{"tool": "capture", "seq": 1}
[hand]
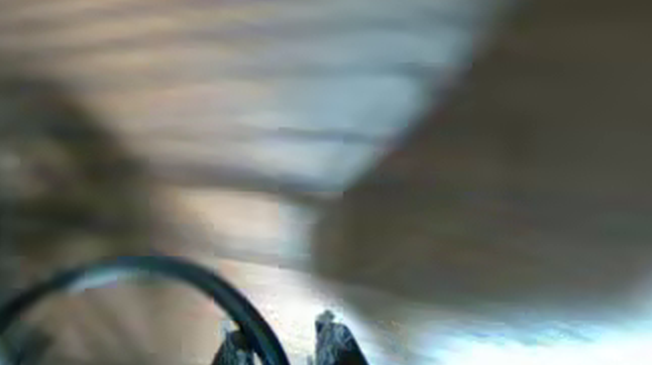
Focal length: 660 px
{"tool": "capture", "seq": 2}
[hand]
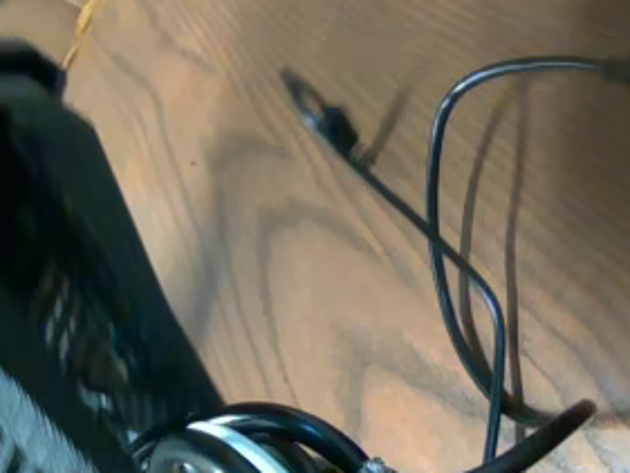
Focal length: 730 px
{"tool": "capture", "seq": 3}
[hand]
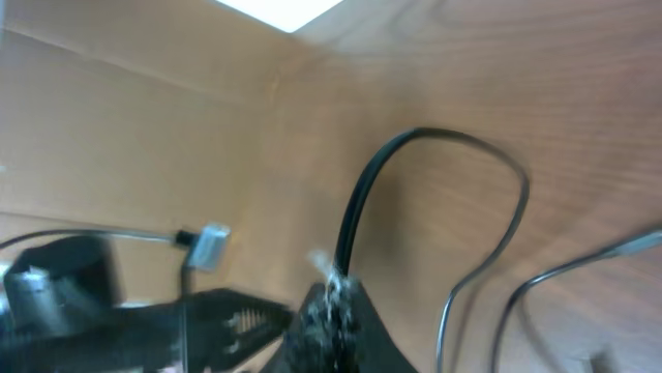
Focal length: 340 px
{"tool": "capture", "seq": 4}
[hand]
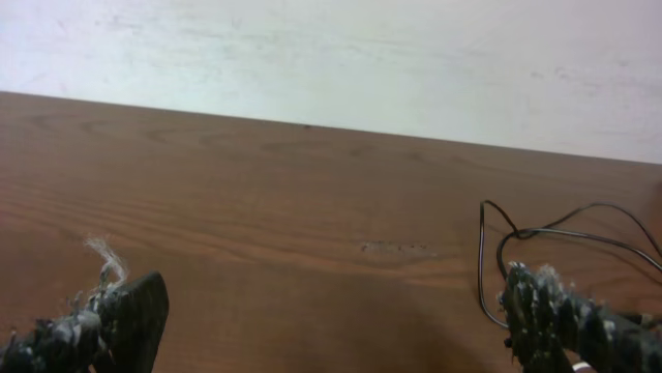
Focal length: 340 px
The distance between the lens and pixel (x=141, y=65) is fifty-seven centimetres.
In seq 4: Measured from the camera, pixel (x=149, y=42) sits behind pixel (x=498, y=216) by thirteen centimetres.
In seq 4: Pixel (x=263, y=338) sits twenty-six centimetres from the camera.
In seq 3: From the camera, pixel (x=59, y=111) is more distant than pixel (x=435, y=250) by thirty-nine centimetres.
